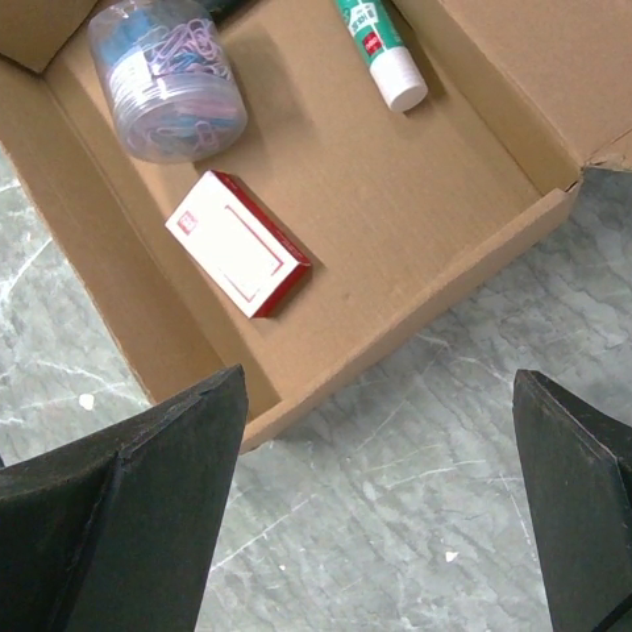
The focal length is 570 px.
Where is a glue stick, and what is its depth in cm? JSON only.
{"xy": [379, 46], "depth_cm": 25.4}
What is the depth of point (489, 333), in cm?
26.4
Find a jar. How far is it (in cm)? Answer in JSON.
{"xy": [169, 79], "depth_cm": 24.9}
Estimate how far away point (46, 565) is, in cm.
6.6
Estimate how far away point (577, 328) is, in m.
0.254
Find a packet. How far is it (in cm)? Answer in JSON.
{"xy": [238, 244], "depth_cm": 27.7}
